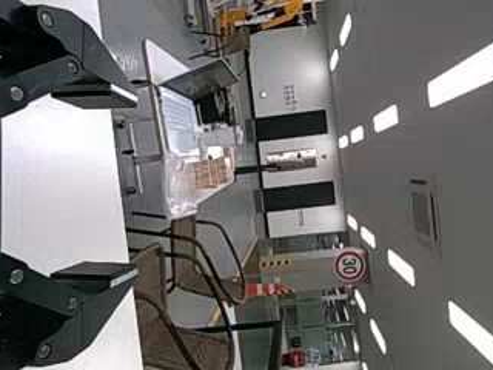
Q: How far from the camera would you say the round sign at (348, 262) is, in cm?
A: 486.2
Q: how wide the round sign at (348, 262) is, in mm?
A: 404
